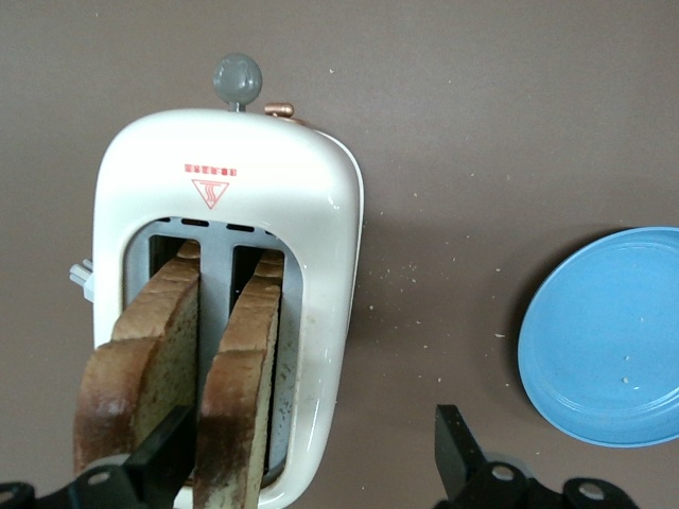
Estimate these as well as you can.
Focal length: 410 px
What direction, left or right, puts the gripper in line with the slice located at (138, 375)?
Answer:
left
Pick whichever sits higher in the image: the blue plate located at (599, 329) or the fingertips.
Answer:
the blue plate located at (599, 329)
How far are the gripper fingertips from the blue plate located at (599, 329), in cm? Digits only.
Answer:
30.4
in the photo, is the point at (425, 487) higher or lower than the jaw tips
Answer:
lower
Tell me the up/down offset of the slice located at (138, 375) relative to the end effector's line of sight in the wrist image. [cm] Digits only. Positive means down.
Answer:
-2.2
